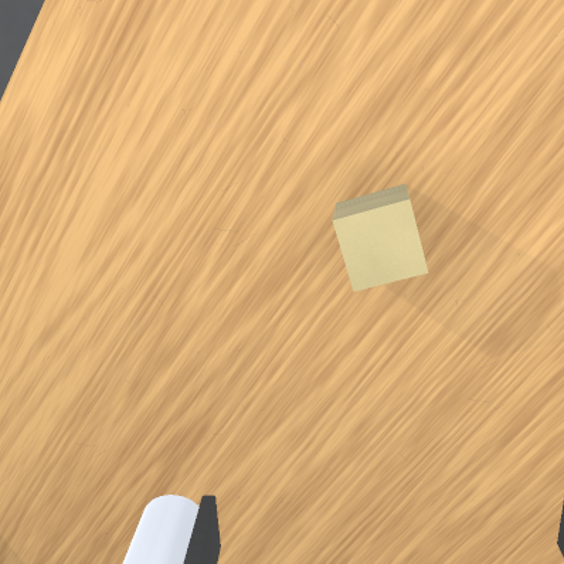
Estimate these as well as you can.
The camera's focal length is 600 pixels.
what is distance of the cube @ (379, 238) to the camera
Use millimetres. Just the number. 263
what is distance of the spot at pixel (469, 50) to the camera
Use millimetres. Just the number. 264
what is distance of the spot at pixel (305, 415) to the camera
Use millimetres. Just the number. 341
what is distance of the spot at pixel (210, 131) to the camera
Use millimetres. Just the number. 293
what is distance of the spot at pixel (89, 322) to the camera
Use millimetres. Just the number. 338
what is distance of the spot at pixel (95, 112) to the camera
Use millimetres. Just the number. 297
